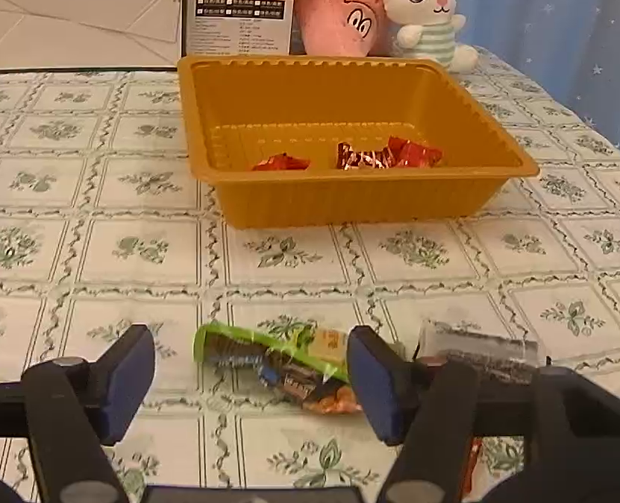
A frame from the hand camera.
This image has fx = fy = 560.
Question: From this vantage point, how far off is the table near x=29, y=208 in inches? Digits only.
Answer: 15.6

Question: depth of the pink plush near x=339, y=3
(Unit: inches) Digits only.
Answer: 26.2

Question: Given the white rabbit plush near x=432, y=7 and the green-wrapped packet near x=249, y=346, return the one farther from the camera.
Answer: white rabbit plush

